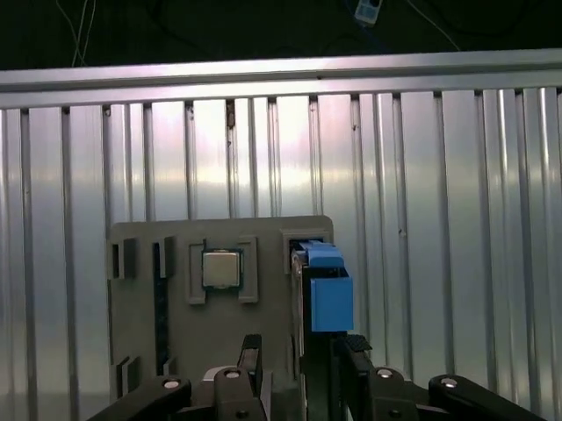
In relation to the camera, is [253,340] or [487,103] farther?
[487,103]

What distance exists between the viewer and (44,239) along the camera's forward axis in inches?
13.03

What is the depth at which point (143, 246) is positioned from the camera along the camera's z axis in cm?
32.1

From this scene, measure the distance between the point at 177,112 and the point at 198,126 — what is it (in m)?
0.03

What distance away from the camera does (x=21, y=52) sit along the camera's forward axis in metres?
1.19

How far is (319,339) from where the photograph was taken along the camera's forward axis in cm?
17.3

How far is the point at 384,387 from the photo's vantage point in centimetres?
10.7

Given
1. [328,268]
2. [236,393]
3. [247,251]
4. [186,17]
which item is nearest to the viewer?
[236,393]

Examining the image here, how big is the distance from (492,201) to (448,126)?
8.3cm

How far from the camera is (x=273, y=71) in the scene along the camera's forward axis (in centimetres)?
33.3

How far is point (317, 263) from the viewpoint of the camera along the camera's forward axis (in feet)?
0.55

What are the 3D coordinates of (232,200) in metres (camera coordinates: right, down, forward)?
(-0.045, -0.015, 0.333)

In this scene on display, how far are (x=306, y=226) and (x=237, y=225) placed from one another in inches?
2.49

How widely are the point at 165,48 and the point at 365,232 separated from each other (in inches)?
44.85

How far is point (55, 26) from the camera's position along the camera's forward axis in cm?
119.1

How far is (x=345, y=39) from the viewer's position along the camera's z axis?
1177 millimetres

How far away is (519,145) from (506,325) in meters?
0.17

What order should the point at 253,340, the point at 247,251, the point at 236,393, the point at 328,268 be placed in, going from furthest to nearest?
the point at 247,251 > the point at 328,268 > the point at 253,340 > the point at 236,393

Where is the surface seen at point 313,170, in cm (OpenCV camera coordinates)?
(3.2, -4.3, 33.3)

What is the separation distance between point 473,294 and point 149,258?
307mm

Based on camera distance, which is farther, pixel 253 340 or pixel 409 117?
pixel 409 117

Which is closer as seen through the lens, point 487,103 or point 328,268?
point 328,268

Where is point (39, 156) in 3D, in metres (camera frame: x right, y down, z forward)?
(-0.232, -0.057, 0.333)
